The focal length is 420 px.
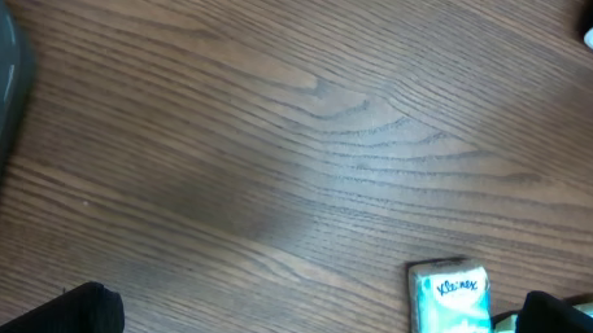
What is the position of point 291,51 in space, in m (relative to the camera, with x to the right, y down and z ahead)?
(-0.003, -0.079, 0.289)

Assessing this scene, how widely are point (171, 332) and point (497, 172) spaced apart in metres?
0.261

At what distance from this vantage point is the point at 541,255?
317mm

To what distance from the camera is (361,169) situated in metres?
0.299

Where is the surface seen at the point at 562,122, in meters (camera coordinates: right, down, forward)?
(0.204, -0.034, 0.311)

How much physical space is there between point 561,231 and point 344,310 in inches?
7.07

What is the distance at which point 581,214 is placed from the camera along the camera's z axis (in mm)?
318

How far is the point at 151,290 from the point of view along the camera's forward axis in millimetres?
291

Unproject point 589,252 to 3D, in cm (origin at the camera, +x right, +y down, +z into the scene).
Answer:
(23.2, 6.8, 32.1)

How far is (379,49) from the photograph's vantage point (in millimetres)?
294

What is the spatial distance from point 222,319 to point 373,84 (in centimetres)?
19.6

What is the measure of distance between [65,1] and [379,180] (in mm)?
239

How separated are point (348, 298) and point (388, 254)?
4.3cm

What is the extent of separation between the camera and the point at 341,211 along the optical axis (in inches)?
11.80

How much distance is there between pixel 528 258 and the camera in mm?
316

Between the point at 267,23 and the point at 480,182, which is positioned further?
the point at 480,182

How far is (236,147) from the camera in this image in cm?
29.0

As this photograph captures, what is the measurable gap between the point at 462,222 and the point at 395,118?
9.3 centimetres

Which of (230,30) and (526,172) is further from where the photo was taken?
(526,172)

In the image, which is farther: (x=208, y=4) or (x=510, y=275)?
(x=510, y=275)

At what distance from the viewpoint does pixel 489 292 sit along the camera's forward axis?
0.315 metres
